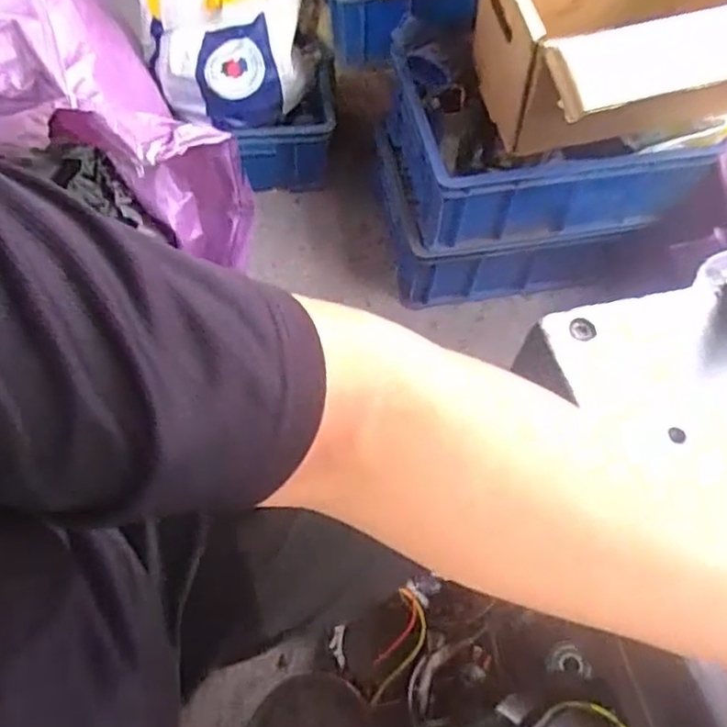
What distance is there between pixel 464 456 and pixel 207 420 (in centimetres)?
10.5

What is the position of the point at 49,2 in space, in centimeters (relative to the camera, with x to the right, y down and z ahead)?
(-35.3, -40.5, 71.9)

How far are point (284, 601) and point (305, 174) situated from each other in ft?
2.643

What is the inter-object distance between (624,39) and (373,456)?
602 millimetres

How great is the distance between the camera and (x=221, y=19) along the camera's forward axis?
3.087 feet

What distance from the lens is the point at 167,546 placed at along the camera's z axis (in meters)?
0.432

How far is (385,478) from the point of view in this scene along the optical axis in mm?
284

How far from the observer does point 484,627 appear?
780 mm

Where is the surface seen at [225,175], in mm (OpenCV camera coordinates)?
(-172, -235, 825)

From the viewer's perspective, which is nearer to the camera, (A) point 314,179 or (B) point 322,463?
(B) point 322,463

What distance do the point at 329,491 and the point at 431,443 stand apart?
5.1 centimetres

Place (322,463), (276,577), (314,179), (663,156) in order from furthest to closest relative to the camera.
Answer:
1. (314,179)
2. (663,156)
3. (276,577)
4. (322,463)

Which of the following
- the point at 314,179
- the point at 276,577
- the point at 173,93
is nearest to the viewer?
the point at 276,577

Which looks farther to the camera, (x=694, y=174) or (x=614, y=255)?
(x=614, y=255)

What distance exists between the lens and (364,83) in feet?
3.519

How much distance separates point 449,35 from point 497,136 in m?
0.163

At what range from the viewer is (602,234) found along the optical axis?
3.210 feet

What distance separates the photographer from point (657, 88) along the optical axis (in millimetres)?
650

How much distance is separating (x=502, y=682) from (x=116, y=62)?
34.02 inches

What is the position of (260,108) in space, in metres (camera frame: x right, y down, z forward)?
(-0.160, -0.396, 1.016)

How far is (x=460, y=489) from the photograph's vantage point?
28.7cm

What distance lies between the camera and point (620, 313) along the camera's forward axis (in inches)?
21.56
